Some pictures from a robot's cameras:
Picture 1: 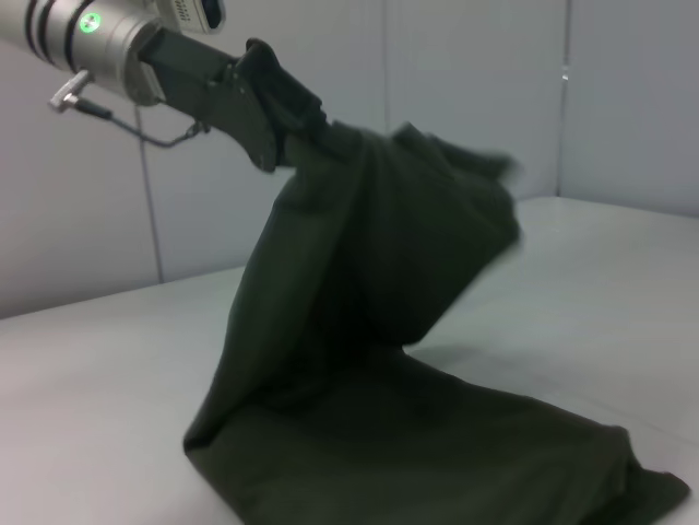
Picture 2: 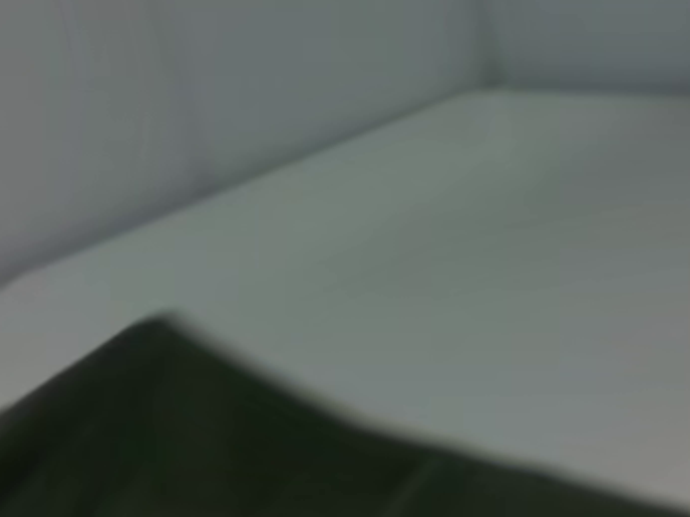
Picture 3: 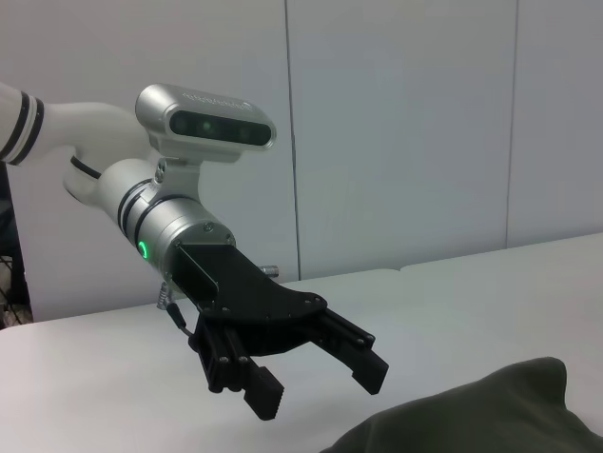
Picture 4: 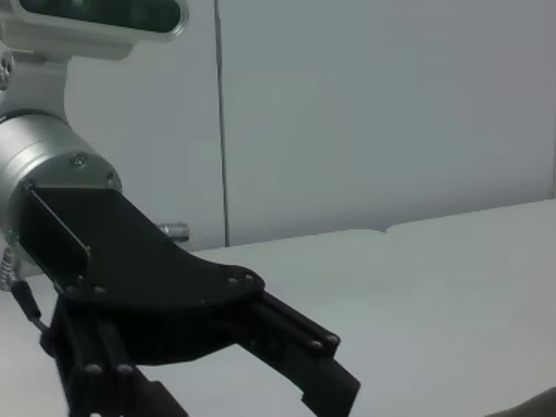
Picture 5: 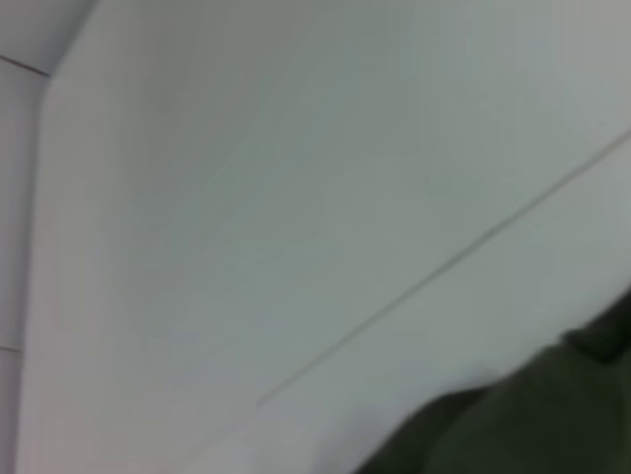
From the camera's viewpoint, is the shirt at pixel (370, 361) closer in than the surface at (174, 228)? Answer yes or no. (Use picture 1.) yes
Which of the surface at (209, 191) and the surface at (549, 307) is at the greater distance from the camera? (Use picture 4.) surface at (209, 191)
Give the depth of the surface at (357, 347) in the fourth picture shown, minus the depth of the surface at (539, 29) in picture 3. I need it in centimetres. -26.0
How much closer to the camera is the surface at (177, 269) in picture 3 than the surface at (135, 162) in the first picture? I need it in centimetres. 39.4
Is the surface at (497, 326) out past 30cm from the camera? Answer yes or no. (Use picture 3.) yes
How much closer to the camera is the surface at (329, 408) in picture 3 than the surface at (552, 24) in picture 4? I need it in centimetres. 43.0
